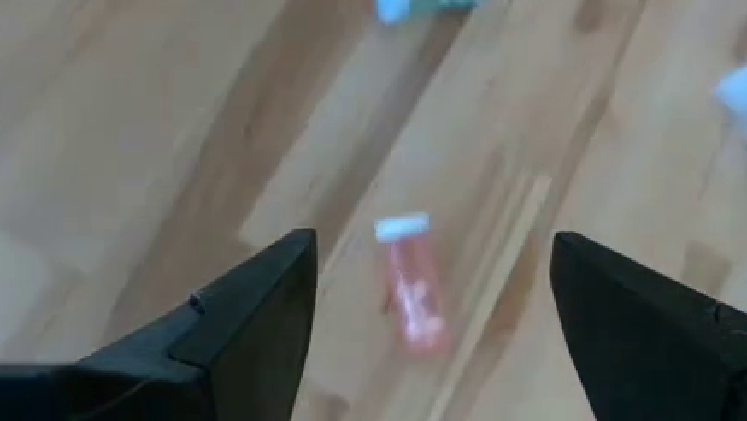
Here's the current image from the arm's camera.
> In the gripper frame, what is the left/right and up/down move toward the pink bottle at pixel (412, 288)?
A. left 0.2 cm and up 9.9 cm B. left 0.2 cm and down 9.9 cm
B
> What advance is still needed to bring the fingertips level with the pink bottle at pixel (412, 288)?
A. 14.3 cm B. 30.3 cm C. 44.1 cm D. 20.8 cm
A
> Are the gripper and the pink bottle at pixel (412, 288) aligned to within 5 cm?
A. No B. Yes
A
